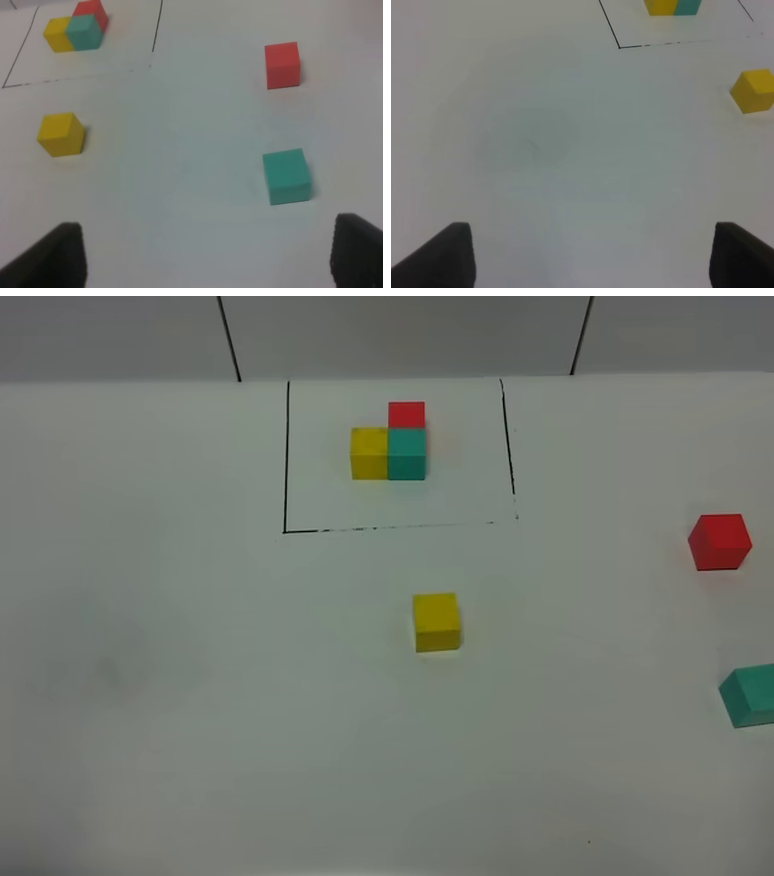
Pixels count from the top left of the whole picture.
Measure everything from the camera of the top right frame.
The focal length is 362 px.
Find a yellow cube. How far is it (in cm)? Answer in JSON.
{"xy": [755, 90], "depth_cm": 43.7}
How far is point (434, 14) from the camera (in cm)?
51.6
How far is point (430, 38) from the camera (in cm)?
48.8
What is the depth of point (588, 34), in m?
0.524
